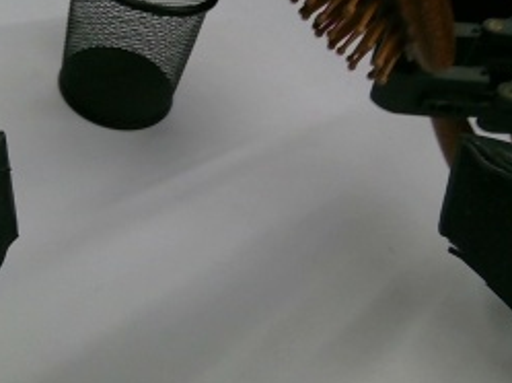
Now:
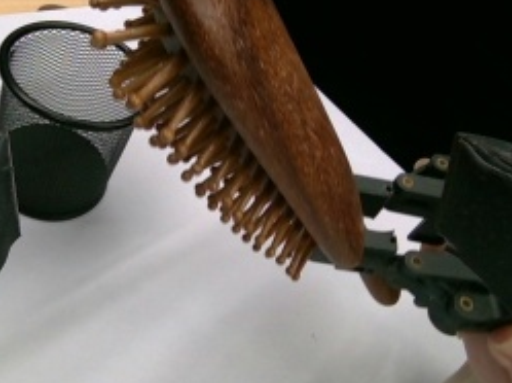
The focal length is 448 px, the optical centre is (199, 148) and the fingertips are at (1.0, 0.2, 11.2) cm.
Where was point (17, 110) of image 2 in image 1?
[91, 1]
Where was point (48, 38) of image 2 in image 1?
out of view
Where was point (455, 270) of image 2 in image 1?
out of view
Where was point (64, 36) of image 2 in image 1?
out of view
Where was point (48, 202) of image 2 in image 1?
[118, 110]
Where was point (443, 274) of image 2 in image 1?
out of view
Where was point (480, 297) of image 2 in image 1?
out of view
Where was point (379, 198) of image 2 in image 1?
[465, 40]
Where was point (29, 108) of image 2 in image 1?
out of view
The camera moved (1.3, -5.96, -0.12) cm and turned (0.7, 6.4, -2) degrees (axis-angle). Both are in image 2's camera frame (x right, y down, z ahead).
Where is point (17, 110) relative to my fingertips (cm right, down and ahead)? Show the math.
In image 1: (91, 1)
Lens distortion: small
Without the rotation = (91, 1) rotated by (-0.7, -6.4, 2) degrees = (42, -2)
Parallax in y = -2 − 110 = -112 px
Pixels from centre = -2 − 148 = -150 px
Depth = (focal length × move down − pixels from centre × move ahead) / parallax = (448 × (-5.96) − (-150) × (-0.12)) / (-112) = (-2670.08 − 18) / (-112) = -2688.08 / (-112) = 24.0 cm
Right of the camera = (x − centre x) × depth / focal length = (17 − 199) × 24.0 / 448 = -9.8 cm
Down from the camera = (y − centre y) × depth / focal length = (110 − 148) × 24.0 / 448 = -2.0 cm
Offset = (right, down, depth) − fingertips = (-9.8, -2.0, 24.0) − (1.0, 0.2, 11.2) = (-10.8, -2.2, 12.8) cm
Between the fingers? no
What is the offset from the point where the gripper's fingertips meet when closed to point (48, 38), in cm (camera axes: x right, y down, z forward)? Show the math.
In image 1: out of view, so can't triangulate
Estimated depth ≈ 27.1 cm
Right of the camera = (x − centre x) × depth / focal length = (48 − 199) × 27.1 / 448 = -9.1 cm
Down from the camera = (y − centre y) × depth / focal length = (38 − 148) × 27.1 / 448 = -6.7 cm
Offset = (right, down, depth) − fingertips = (-9.1, -6.7, 27.1) − (1.0, 0.2, 11.2) = (-10.1, -6.9, 15.9) cm
Between the fingers? no
